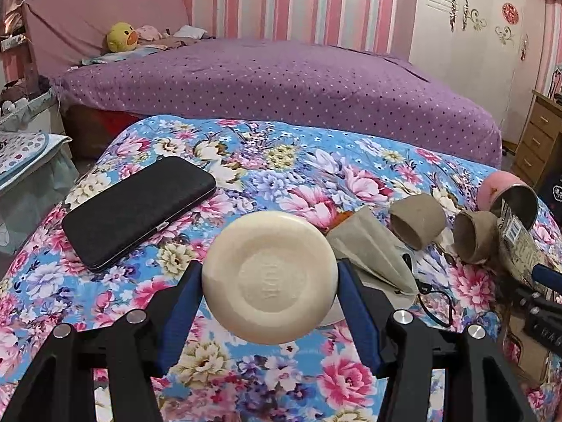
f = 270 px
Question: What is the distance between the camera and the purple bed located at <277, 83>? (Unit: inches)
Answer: About 33.4 in.

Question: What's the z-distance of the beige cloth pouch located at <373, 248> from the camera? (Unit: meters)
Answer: About 0.180 m.

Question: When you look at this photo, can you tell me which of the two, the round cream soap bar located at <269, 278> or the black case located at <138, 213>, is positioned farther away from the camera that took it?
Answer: The black case.

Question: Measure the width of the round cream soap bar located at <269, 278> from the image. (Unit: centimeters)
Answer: About 5.6 cm.

